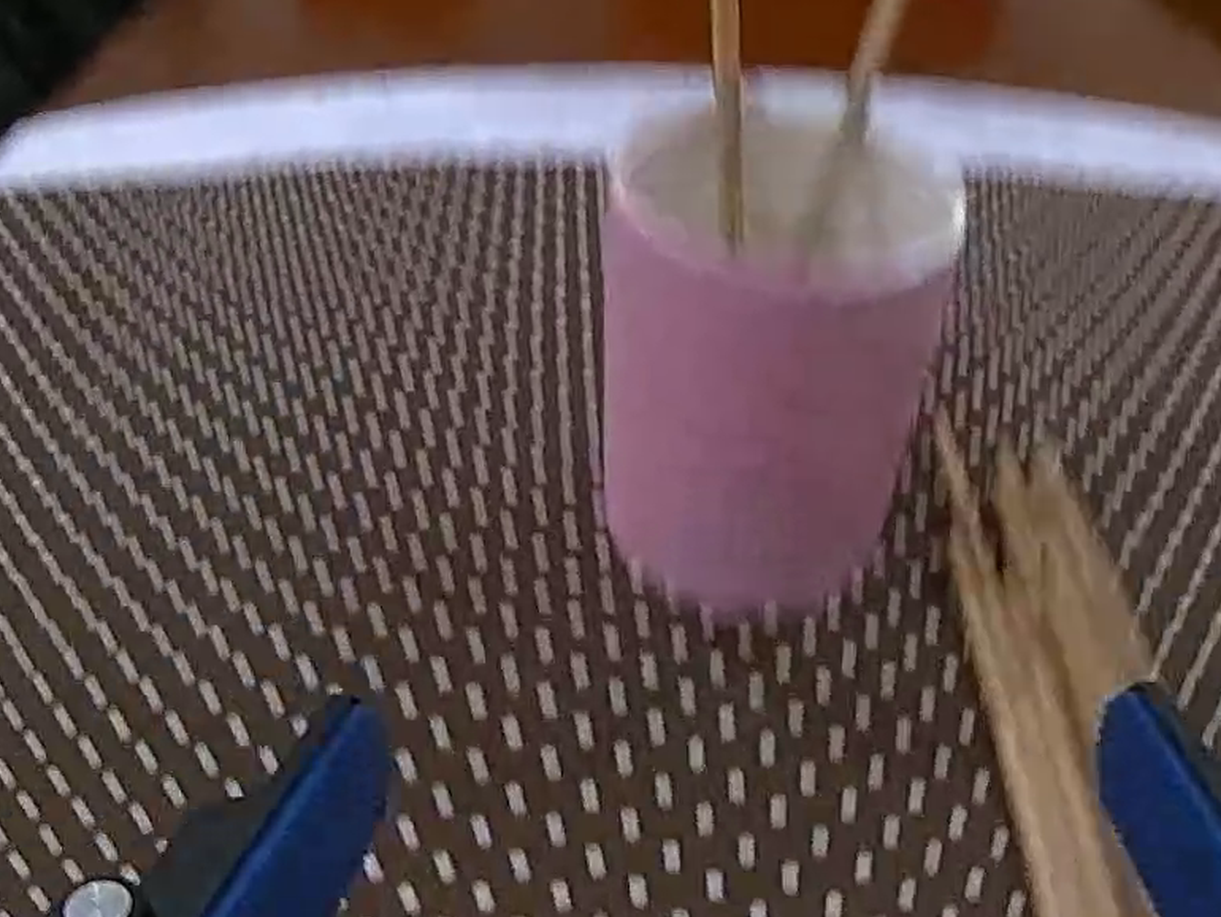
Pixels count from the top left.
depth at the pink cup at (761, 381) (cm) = 20.3
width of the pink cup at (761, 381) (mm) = 74
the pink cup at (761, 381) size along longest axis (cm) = 12.6
